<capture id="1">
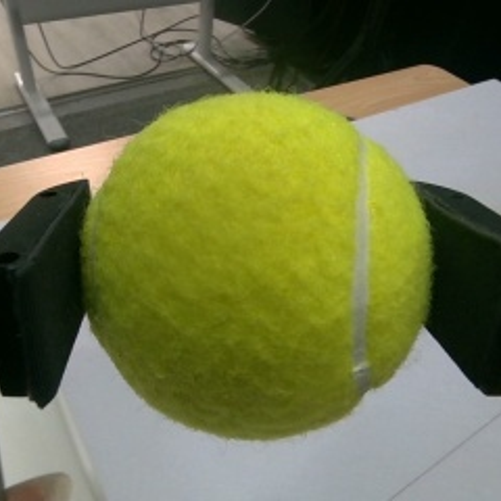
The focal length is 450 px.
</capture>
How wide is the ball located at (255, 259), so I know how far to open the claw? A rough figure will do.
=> 0.07 m
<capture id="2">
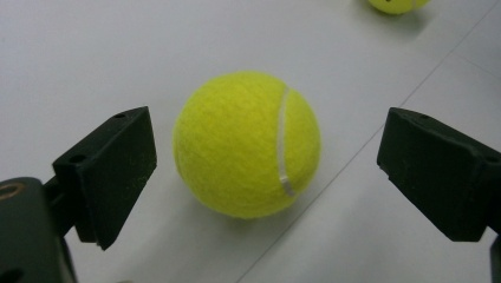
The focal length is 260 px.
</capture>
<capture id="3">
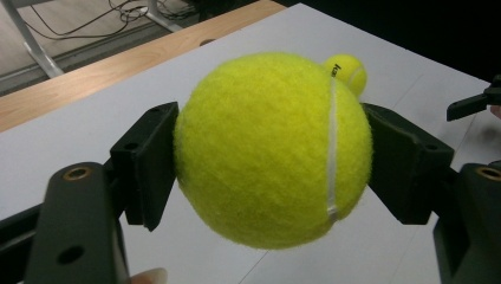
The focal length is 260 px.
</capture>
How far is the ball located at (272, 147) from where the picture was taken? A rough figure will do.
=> 0.07 m
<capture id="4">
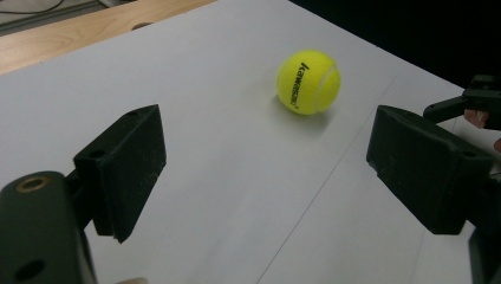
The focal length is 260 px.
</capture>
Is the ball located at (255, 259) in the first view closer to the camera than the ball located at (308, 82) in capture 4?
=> yes
